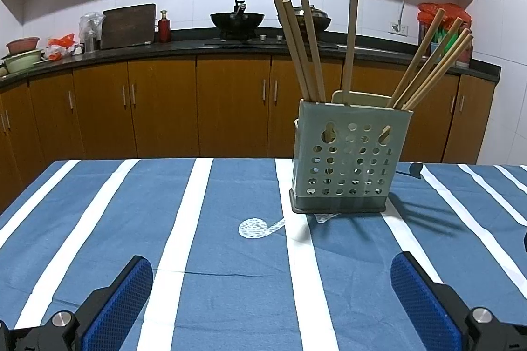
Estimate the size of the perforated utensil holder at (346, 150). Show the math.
True span ≈ 15.5 cm
Edge pixels: (345, 212), (356, 92)
Span in pixels = sqrt((356 - 345)^2 + (212 - 92)^2) = 121 px
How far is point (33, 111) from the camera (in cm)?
132.3
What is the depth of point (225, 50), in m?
1.318
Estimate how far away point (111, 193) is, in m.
0.366
